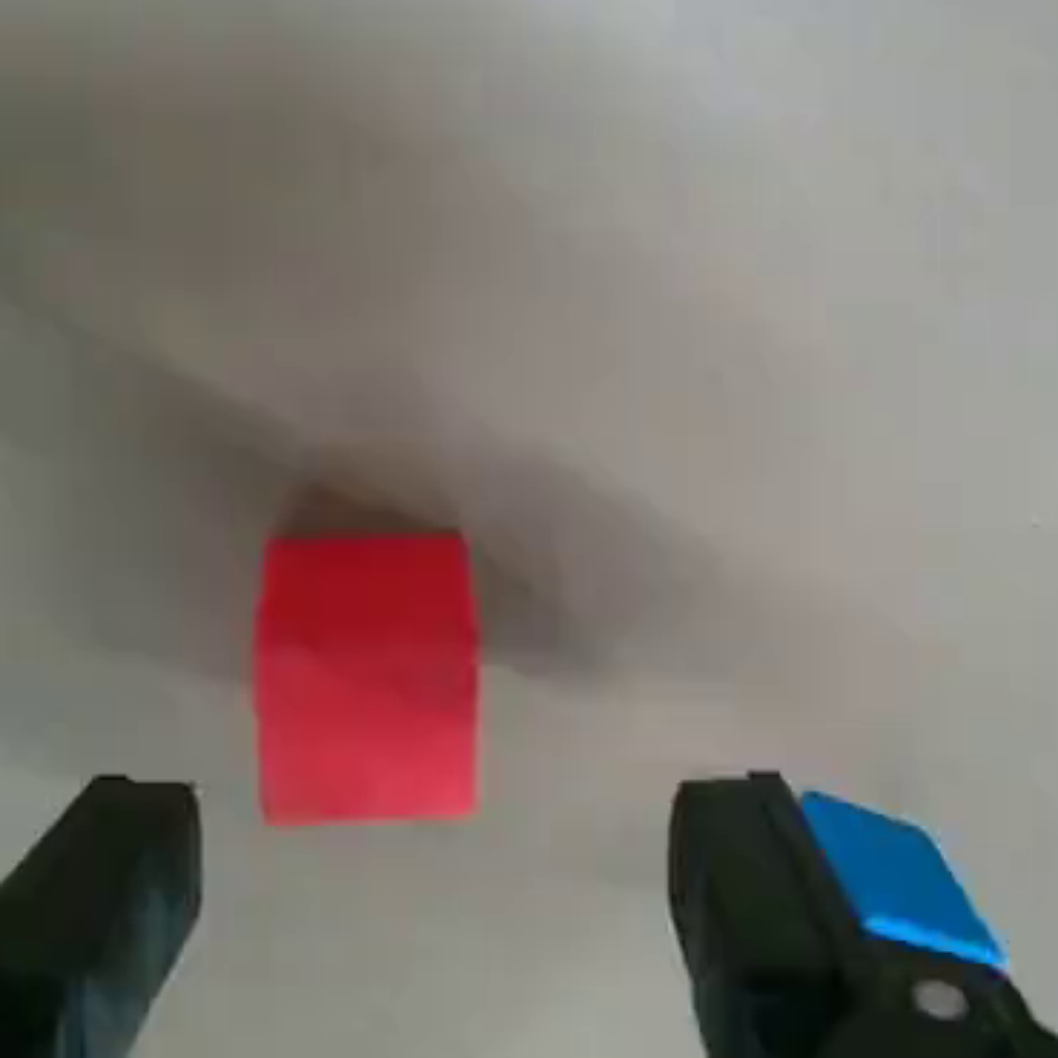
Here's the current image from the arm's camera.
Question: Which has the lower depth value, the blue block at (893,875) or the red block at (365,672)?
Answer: Closer: the red block

